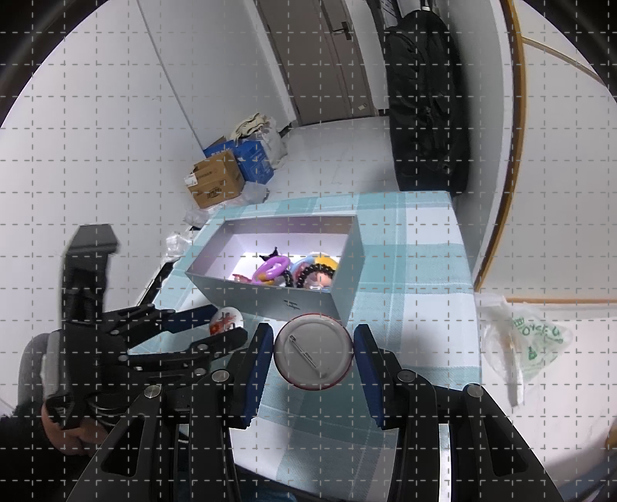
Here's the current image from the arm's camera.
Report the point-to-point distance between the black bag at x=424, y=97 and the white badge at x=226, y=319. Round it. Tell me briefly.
Estimated: 18 inches.
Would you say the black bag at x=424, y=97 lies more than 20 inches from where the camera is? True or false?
false
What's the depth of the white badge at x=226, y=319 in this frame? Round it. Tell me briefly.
That's 10 inches.
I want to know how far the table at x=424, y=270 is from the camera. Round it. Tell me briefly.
The camera is 9 inches from the table at x=424, y=270.
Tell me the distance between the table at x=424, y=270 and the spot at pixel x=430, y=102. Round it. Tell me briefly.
I'd say 12 inches.
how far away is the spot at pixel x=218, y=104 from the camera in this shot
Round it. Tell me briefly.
Close to 51 inches.
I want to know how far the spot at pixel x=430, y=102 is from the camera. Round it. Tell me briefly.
Close to 12 inches.
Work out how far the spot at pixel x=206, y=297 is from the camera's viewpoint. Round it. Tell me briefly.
It's about 12 inches away.
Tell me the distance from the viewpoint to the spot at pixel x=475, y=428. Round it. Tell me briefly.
Somewhere near 2 inches.
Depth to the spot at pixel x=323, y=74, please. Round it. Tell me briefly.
71 inches.
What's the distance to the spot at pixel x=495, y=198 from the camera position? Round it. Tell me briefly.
It's about 11 inches away.
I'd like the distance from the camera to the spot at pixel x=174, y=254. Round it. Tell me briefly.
I'd say 42 inches.
